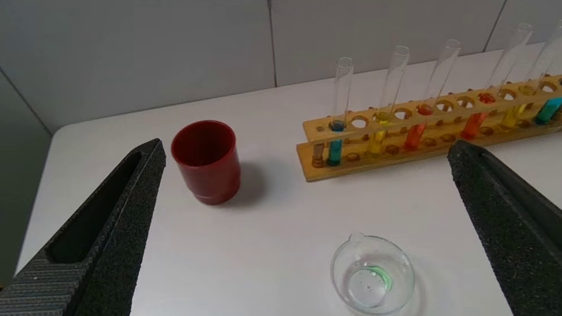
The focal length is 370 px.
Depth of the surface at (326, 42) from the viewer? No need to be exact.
Roughly 0.62 metres from the viewpoint.
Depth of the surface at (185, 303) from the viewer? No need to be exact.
Roughly 0.42 metres from the viewpoint.
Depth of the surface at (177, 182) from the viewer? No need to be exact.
Roughly 0.53 metres from the viewpoint.
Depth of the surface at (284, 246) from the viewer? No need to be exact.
Roughly 0.46 metres from the viewpoint.
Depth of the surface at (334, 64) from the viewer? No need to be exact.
Roughly 0.66 metres from the viewpoint.
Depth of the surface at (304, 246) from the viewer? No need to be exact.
Roughly 0.46 metres from the viewpoint.
